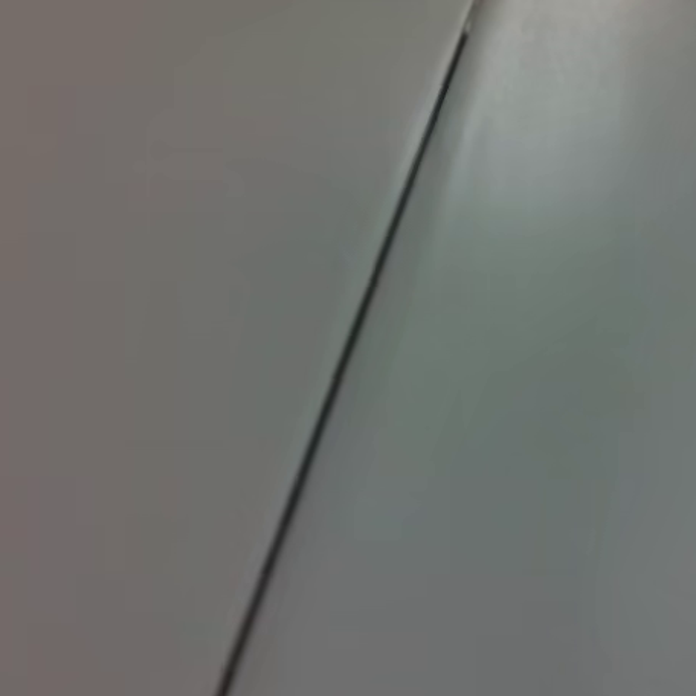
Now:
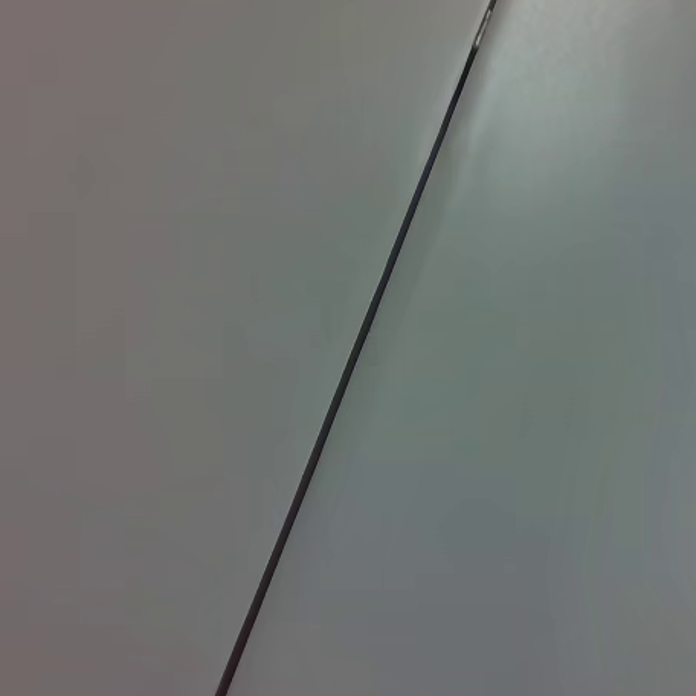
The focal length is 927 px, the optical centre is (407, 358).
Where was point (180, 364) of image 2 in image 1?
[135, 379]
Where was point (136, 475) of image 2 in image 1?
[80, 509]
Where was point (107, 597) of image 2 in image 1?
[41, 658]
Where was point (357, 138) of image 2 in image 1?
[338, 131]
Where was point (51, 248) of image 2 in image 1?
out of view
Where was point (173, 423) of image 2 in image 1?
[125, 448]
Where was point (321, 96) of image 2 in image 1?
[296, 88]
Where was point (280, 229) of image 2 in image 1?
[251, 229]
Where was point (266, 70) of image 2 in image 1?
[234, 62]
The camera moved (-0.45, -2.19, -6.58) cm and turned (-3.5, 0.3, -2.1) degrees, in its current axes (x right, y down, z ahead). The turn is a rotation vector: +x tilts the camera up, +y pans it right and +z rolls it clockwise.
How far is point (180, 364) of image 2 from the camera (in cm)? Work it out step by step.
Match in image 1: (135, 379)
Lens distortion: small
With the camera's turn undone = (135, 379) rotated by (3.5, -0.3, 2.1) degrees = (130, 312)
Disparity in y = 312 - 364 = -52 px
Pixels from centre = 312 - 358 = -46 px
Depth = (focal length * move down - pixels from centre * move ahead) / disparity = (927 * (-2.19) - (-46) * (-6.58)) / (-52) = (-2030.13 - 302.68) / (-52) = -2332.81 / (-52) = 44.9 cm
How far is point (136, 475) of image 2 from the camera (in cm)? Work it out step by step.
Match in image 1: (80, 509)
Lens distortion: small
With the camera's turn undone = (80, 509) rotated by (3.5, -0.3, 2.1) degrees = (73, 440)
Disparity in x = 73 - 136 = -63 px
Pixels from centre = 73 - 407 = -334 px
Depth = (focal length * move right - pixels from centre * move ahead) / disparity = (927 * (-0.45) - (-334) * (-6.58)) / (-63) = (-417.15 - 2197.72) / (-63) = -2614.87 / (-63) = 41.5 cm
